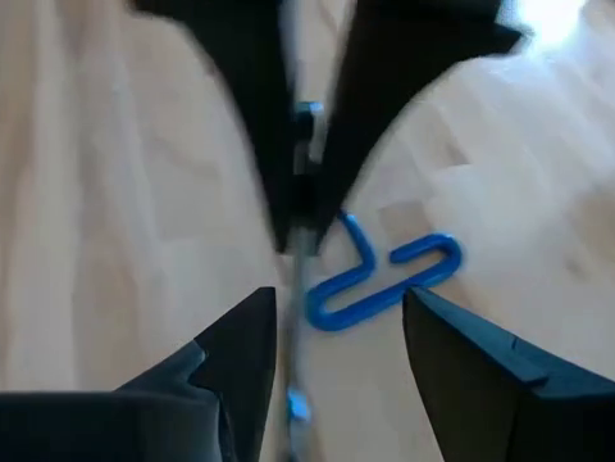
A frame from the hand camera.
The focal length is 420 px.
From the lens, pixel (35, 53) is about 29 cm away.
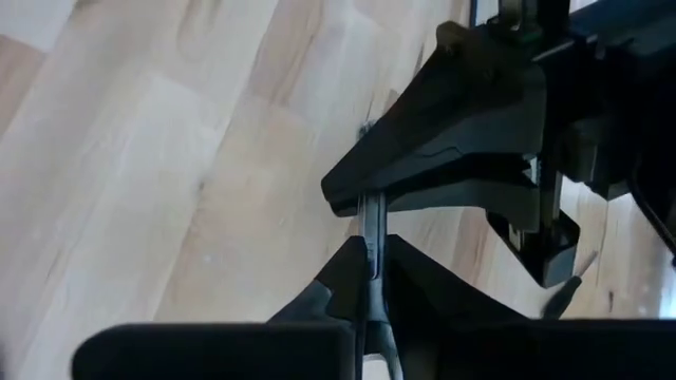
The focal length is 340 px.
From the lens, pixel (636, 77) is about 10 cm away.
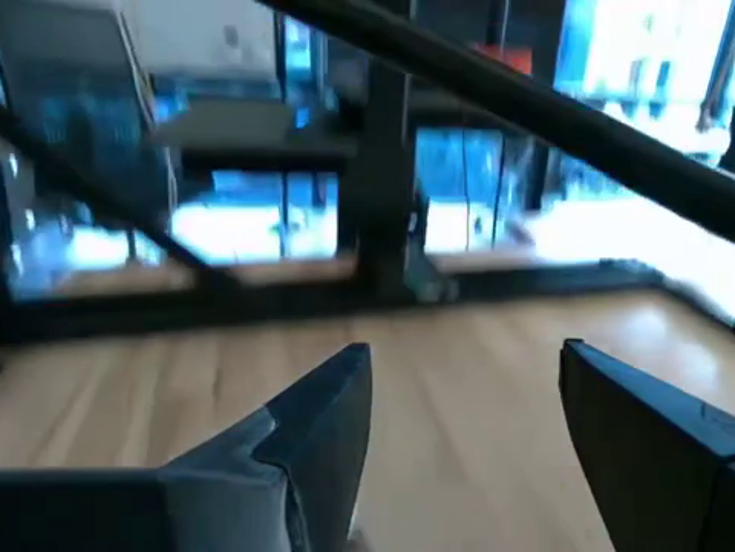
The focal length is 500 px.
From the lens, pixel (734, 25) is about 285 cm away.
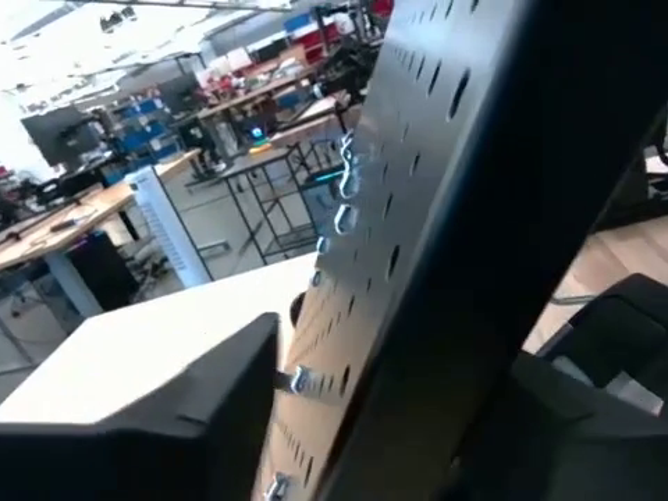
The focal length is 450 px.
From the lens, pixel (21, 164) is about 360 cm away.
